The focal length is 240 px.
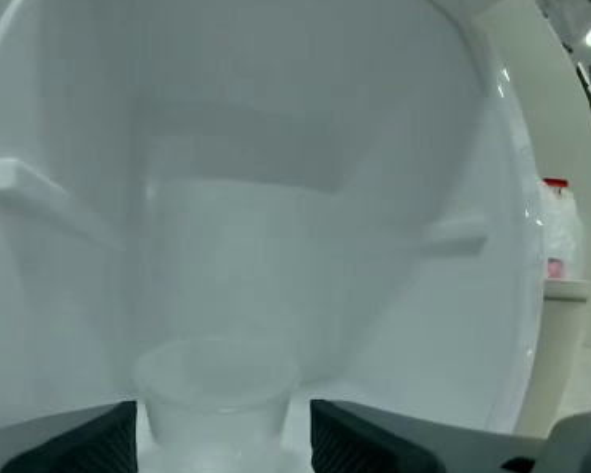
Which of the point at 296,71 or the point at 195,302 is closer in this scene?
the point at 195,302

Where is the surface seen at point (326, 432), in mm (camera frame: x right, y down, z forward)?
(14, 63, 65)

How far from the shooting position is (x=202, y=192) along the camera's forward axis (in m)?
0.199

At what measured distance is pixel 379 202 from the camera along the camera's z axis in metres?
0.222

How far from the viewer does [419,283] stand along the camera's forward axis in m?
0.185

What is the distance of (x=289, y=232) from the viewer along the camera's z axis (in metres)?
0.231

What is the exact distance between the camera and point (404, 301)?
0.643ft

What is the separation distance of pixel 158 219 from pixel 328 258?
161 millimetres

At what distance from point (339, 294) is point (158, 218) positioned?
0.605 feet

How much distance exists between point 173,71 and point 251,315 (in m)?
0.232

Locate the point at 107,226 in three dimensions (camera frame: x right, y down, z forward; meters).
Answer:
(-0.139, -0.014, 0.148)

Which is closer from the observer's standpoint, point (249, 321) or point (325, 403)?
point (325, 403)

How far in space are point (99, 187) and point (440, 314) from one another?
266mm

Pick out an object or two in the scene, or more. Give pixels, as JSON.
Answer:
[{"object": "clear plastic cup", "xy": [211, 422]}]

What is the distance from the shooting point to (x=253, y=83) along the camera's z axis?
224mm

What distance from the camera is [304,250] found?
0.235 meters

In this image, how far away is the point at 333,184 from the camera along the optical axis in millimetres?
251
